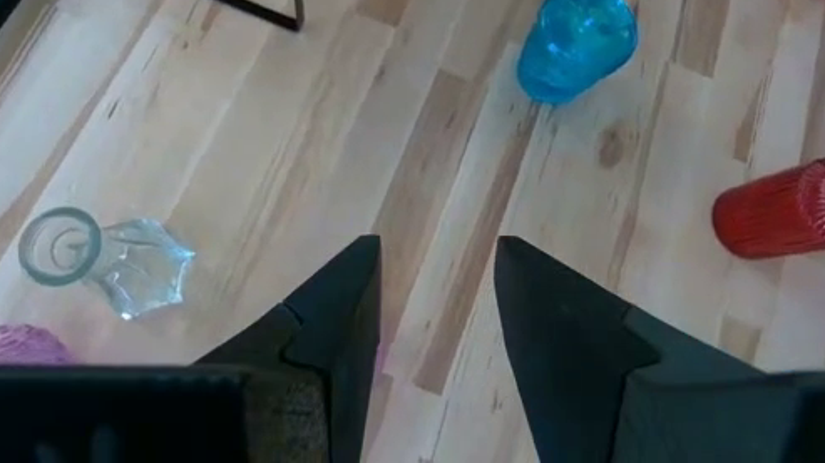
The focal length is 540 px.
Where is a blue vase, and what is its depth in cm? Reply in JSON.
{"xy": [581, 44], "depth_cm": 36.5}
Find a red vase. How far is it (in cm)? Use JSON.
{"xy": [812, 209], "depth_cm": 34.2}
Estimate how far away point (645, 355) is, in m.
0.062
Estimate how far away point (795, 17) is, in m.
0.494
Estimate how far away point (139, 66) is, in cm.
41.2
